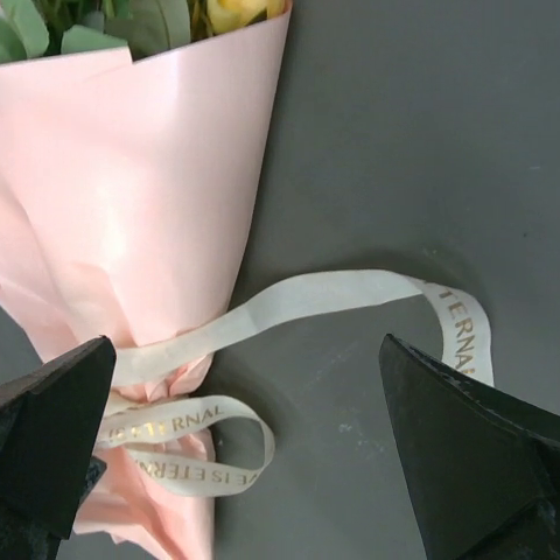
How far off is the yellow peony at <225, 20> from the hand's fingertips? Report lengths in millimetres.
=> Roughly 150 millimetres.
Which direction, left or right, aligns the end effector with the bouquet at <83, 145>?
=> Left, I think.
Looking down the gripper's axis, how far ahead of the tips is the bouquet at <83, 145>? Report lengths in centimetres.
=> 11.1 centimetres.
